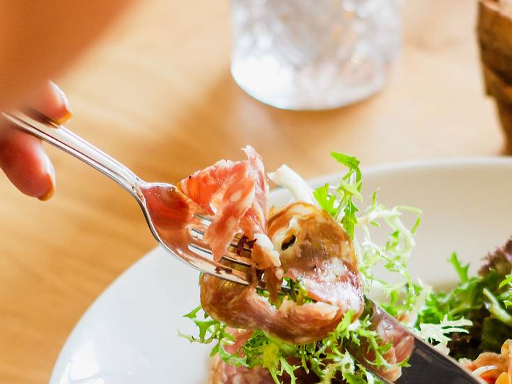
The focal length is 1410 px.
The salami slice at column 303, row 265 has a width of 2 in.
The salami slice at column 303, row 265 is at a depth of 21 in.
